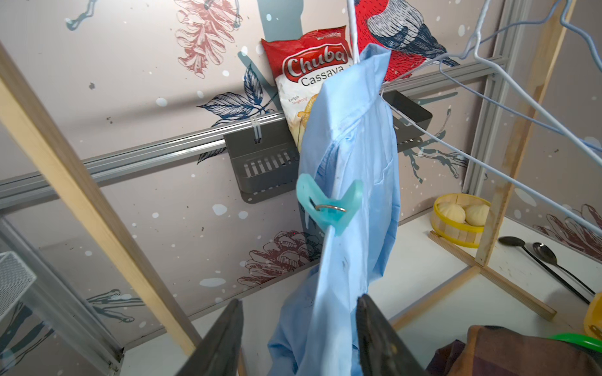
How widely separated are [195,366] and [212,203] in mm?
496

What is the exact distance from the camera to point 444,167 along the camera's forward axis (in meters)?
0.803

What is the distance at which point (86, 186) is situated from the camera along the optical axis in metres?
0.152

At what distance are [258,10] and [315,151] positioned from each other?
0.390 meters

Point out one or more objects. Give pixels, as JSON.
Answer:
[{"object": "teal clothespin", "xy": [329, 207]}]

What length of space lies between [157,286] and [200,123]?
1.064ft

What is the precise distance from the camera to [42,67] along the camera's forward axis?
1.039 feet

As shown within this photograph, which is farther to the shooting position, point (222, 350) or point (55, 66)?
point (55, 66)

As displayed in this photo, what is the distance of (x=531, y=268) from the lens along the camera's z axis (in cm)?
55.5

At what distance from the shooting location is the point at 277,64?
1.346ft

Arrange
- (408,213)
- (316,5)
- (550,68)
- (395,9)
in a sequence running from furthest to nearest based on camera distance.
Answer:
(408,213) → (395,9) → (316,5) → (550,68)

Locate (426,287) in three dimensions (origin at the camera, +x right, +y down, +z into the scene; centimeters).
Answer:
(30.8, 22.9, 55.3)

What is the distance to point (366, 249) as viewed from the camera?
19.1 centimetres

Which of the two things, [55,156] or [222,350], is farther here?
[55,156]

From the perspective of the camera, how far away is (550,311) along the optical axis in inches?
17.93

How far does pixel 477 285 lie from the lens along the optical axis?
1.769ft

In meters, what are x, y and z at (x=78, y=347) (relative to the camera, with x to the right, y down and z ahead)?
(-0.485, 0.326, 0.473)

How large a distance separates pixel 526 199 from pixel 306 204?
0.923 meters
